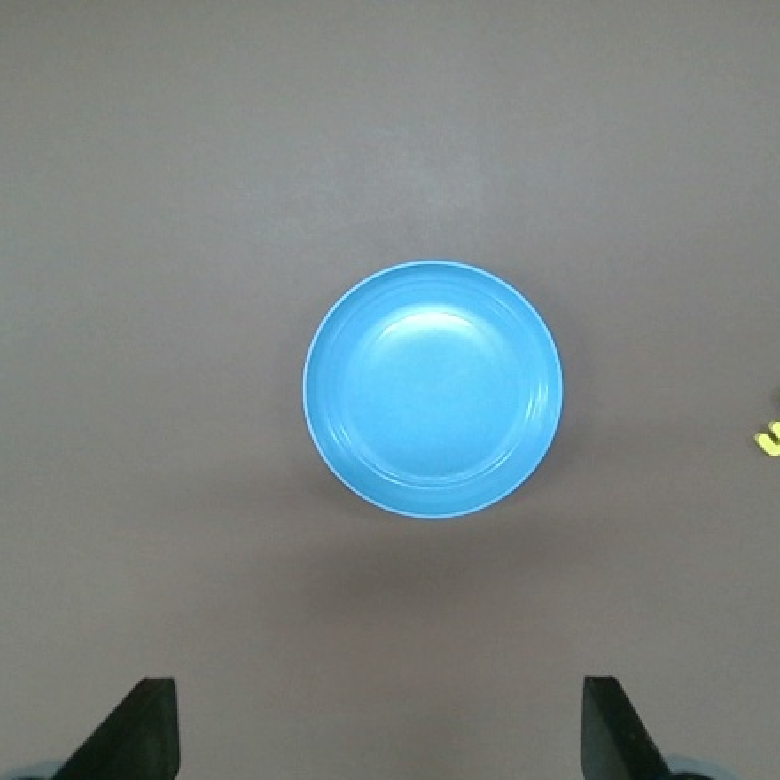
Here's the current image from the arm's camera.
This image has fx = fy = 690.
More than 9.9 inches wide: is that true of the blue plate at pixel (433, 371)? Nope.
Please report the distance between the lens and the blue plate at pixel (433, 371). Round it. 21 inches.
